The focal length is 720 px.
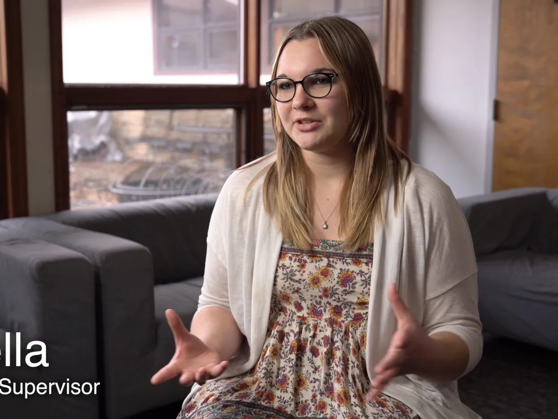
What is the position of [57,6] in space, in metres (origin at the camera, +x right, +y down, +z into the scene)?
(-0.96, -0.89, 3.15)

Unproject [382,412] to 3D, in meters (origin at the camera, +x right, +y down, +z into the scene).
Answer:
(0.18, 0.36, 1.29)

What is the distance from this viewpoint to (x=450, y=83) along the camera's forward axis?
4.68 metres

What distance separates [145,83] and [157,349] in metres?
1.52

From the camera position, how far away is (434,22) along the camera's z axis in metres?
4.71

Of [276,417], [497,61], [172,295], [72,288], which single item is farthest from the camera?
[497,61]

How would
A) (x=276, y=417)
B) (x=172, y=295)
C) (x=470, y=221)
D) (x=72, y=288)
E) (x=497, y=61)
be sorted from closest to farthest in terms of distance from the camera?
(x=276, y=417)
(x=72, y=288)
(x=172, y=295)
(x=470, y=221)
(x=497, y=61)

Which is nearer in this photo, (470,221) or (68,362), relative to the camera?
(68,362)

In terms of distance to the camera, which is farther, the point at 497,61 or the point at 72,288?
the point at 497,61

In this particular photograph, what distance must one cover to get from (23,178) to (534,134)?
9.42 feet

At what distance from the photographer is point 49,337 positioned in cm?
240

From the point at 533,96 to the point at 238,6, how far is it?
180cm

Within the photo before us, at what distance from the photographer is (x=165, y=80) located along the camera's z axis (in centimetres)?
371

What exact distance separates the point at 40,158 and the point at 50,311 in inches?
40.3

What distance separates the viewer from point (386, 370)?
3.70 ft

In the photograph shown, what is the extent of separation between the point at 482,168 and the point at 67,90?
8.62ft

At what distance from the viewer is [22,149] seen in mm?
3106

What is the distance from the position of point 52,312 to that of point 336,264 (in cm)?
133

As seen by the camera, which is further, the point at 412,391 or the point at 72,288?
the point at 72,288

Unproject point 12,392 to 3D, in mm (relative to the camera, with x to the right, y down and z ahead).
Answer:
(-872, 600, 2364)

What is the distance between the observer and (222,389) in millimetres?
1355

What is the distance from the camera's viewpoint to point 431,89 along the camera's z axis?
478 centimetres

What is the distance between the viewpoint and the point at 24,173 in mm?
3119
